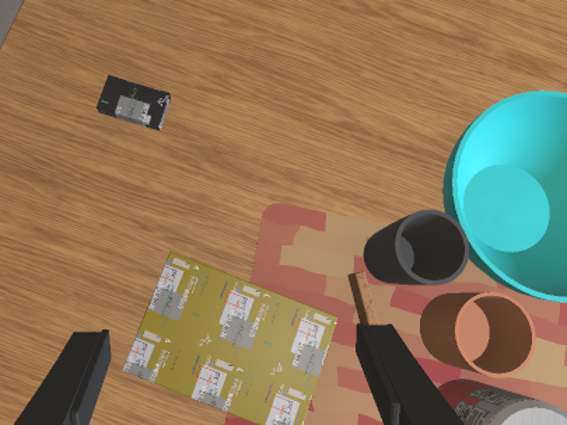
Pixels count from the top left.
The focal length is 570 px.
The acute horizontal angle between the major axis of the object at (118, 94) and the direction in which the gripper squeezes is 18 deg.
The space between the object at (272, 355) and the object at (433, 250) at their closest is 5.0 centimeters.
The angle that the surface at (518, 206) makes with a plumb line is 90 deg.
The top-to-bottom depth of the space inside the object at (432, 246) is 9.1 centimeters.
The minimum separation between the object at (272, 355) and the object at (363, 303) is 2.5 centimeters.
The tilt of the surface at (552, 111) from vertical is 15 deg.
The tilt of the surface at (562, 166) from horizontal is 50 deg.
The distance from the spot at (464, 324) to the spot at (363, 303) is 9.5 centimeters.
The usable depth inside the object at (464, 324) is 6.3 centimeters.
